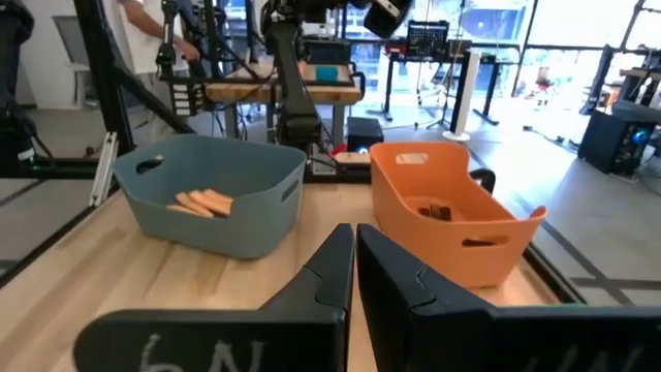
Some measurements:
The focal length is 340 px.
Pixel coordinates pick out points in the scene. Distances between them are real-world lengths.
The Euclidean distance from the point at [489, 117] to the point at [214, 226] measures 506.7cm.
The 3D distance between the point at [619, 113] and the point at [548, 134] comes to 94.8cm.
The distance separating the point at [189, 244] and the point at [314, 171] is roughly 32.1cm.
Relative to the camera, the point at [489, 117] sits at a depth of 478.4cm.
